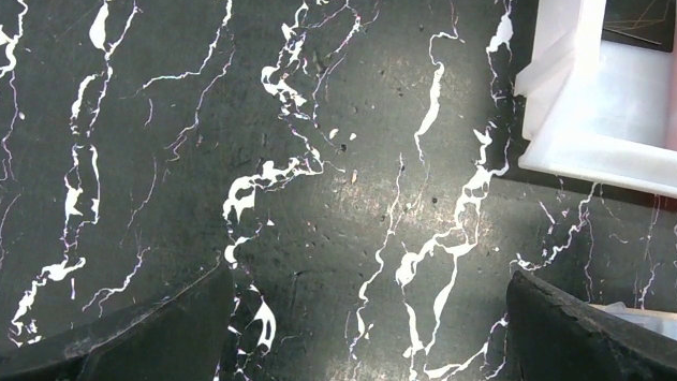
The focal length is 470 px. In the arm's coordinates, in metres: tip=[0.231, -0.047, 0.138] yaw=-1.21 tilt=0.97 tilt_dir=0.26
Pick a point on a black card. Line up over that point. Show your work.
Black card: pixel (638, 19)
Where the gripper would land: (337, 272)
Offset right in the picture ≈ 0.199 m
Offset up in the picture ≈ 0.168 m
Picture right, in the arm's axes = (cos(yaw), sin(yaw)) = (cos(-1.21), sin(-1.21)) = (0.353, -0.936)
Picture up, in the arm's axes = (-sin(yaw), cos(yaw)) = (0.936, 0.353)
Move = offset right · picture right + offset up · picture up = 0.199 · (0.353, -0.936) + 0.168 · (0.936, 0.353) = (0.227, -0.127) m
Target = tip + move = (0.231, -0.047) + (0.227, -0.127) = (0.458, -0.174) m
Distance to move = √(0.227² + (-0.127)²) = 0.260 m
Lined up to begin with (within 0.02 m)? 0.260 ≥ 0.02, so no
